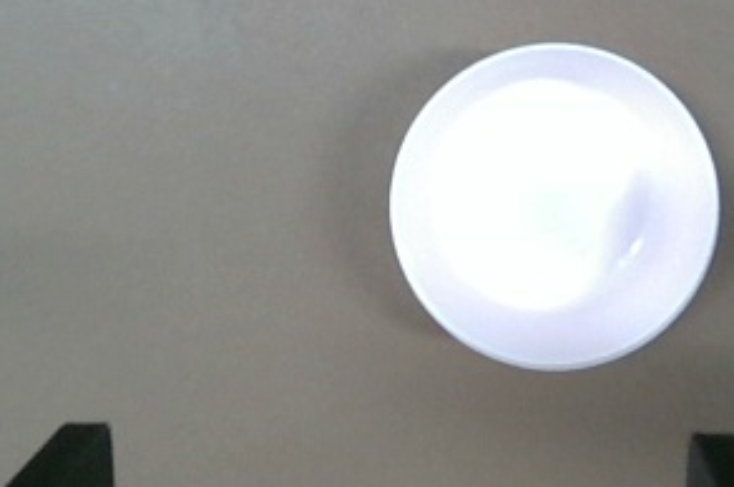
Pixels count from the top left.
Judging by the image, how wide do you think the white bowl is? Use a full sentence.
Edge to edge, the white bowl spans 123 mm.

